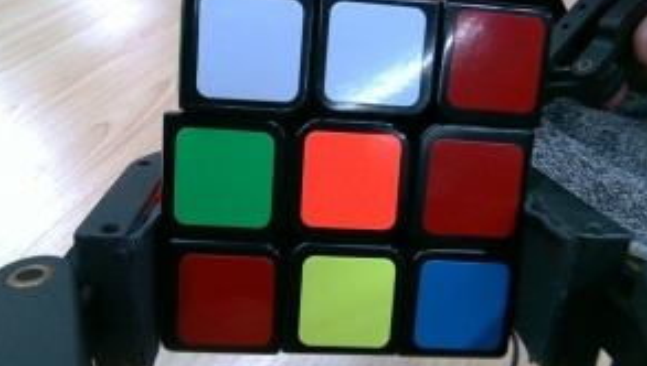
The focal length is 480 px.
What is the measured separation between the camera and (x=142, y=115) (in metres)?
0.26

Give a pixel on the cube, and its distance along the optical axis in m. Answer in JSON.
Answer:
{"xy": [349, 177], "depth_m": 0.081}

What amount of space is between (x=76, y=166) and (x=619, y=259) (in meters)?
0.23

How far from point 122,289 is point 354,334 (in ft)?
0.13

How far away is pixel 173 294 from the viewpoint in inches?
3.20

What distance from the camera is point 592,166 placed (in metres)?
0.23

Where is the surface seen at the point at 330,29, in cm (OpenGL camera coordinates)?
(0.1, 2.5, -7.7)

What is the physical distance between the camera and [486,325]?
0.09m

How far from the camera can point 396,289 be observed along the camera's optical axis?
84mm

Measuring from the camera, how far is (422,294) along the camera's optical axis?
0.276ft

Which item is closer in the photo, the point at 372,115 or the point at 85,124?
the point at 372,115

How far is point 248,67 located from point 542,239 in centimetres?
5.4

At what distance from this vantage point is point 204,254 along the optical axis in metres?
0.08

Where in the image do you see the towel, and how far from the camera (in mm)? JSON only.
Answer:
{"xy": [632, 170], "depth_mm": 227}

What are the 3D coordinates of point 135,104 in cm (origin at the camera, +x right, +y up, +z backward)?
(-11.0, 4.6, -26.9)

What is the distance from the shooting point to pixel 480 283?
0.09 m

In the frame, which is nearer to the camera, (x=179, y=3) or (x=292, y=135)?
(x=292, y=135)

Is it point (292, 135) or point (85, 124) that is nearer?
point (292, 135)

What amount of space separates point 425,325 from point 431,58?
0.149ft
